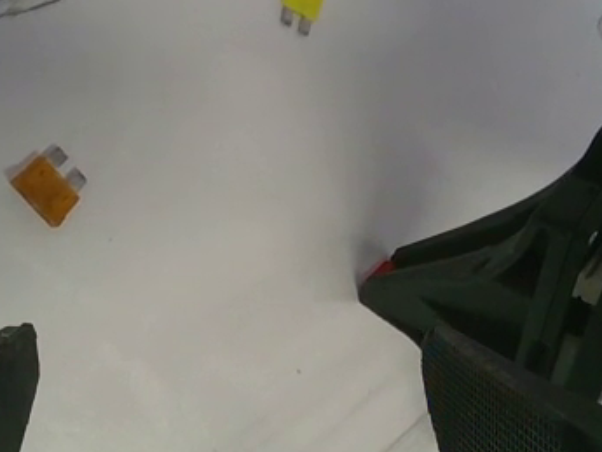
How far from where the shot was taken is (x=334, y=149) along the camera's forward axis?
29.0cm

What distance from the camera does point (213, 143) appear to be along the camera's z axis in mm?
245

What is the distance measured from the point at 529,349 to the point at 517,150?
19.1 centimetres

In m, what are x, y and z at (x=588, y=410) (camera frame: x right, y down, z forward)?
(0.039, 0.025, 0.096)

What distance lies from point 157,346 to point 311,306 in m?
0.075

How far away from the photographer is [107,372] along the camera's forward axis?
0.217m

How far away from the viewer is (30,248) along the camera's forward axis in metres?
0.197

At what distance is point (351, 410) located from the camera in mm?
304

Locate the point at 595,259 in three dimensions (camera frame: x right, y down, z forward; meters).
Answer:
(0.082, 0.010, 0.200)

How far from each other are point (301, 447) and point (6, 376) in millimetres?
176

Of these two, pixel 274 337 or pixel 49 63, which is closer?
pixel 49 63

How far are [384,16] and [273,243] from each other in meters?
0.118

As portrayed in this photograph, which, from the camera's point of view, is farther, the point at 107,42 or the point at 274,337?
the point at 274,337

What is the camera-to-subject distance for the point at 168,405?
235mm

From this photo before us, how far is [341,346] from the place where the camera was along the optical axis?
29.8cm

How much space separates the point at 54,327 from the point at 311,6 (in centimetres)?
16.1

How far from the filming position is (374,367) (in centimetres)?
31.5

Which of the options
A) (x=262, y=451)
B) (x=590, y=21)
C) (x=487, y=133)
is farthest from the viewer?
(x=590, y=21)

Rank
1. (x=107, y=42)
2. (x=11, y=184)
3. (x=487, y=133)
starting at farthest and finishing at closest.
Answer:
1. (x=487, y=133)
2. (x=107, y=42)
3. (x=11, y=184)

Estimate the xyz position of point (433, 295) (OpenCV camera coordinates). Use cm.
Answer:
(5.0, 2.7, 26.8)

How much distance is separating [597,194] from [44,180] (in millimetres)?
162

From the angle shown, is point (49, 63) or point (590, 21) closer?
point (49, 63)

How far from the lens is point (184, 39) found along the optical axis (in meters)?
0.234
